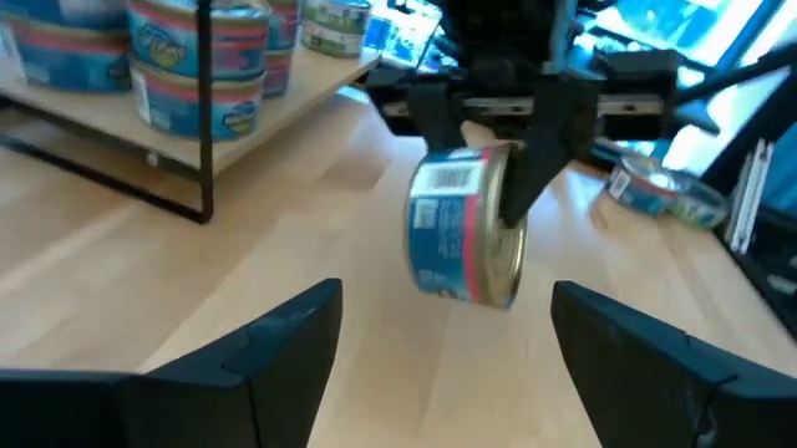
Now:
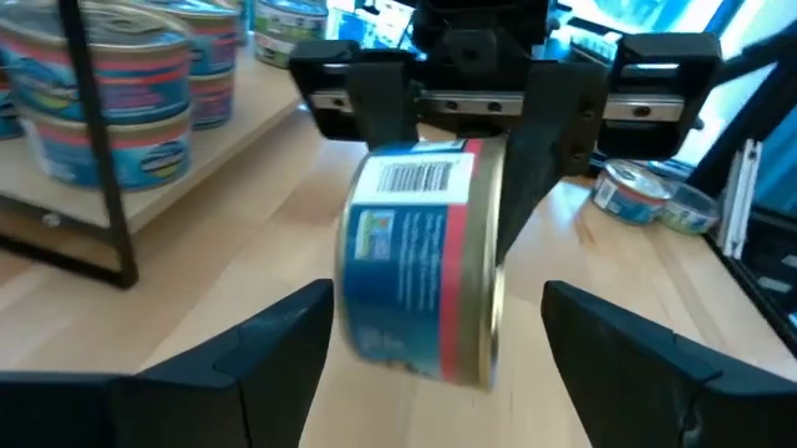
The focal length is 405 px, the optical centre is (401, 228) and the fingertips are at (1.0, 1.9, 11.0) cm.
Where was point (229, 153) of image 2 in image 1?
[286, 120]
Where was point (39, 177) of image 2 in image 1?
[141, 124]
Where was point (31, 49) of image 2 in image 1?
[154, 15]
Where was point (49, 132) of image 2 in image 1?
[155, 86]
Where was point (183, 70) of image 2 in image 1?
[263, 41]
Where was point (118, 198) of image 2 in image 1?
[211, 144]
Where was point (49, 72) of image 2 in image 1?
[165, 34]
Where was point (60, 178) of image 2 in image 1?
[157, 126]
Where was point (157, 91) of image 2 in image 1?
[244, 57]
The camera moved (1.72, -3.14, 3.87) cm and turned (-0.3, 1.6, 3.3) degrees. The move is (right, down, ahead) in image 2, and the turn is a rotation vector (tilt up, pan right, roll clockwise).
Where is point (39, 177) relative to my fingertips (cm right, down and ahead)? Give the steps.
Same point in image 1: (141, 124)
Lens distortion: small
Corrected for the turn = (141, 124) rotated by (0.3, -1.6, -3.3) degrees = (119, 136)
Shift in x = 119 − 39 = 80 px
Pixels from centre = 119 − 401 = -282 px
Depth = (focal length × move right − pixels from centre × move ahead) / shift = (405 × 1.72 − (-282) × 3.87) / 80 = (696.6 − (-1091.34)) / 80 = 1787.94 / 80 = 22.3 cm
Right of the camera ≈ -20.3 cm
Down from the camera ≈ -2.9 cm
From the fingertips = (right, down, depth) − fingertips = (-20.3, -2.9, 22.3) − (1.0, 1.9, 11.0) = (-21.3, -4.8, 11.3) cm
Between the fingers? no
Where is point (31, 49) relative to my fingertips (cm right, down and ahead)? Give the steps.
Same point in image 1: (154, 15)
Lens distortion: small
Corrected for the turn = (154, 15) rotated by (0.3, -1.6, -3.3) degrees = (125, 24)
Shift in x = 125 − 31 = 94 px
Pixels from centre = 125 − 401 = -276 px
Depth = (focal length × move right − pixels from centre × move ahead) / shift = (405 × 1.72 − (-276) × 3.87) / 94 = (696.6 − (-1068.12)) / 94 = 1764.72 / 94 = 18.8 cm
Right of the camera ≈ -17.4 cm
Down from the camera ≈ -8.4 cm
From the fingertips = (right, down, depth) − fingertips = (-17.4, -8.4, 18.8) − (1.0, 1.9, 11.0) = (-18.4, -10.3, 7.8) cm
Between the fingers? no
